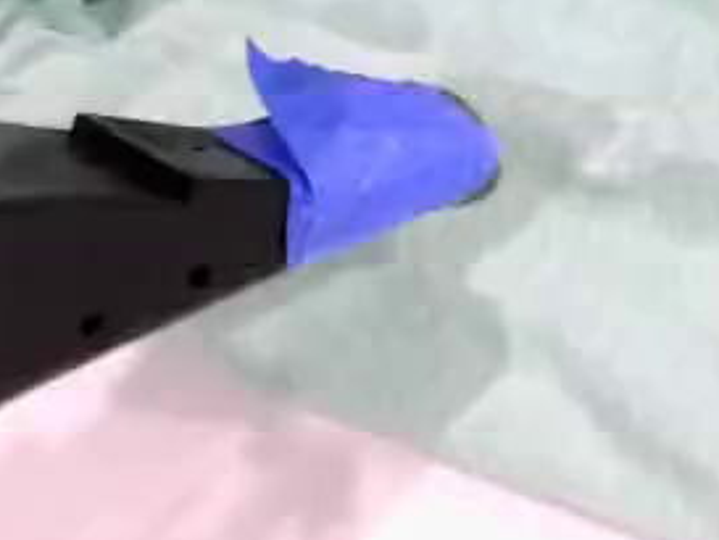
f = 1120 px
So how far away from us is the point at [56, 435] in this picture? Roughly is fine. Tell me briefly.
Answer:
It's 194 millimeters away.
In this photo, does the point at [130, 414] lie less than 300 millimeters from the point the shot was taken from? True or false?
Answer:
true
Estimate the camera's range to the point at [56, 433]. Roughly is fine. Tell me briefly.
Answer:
Around 194 millimeters.
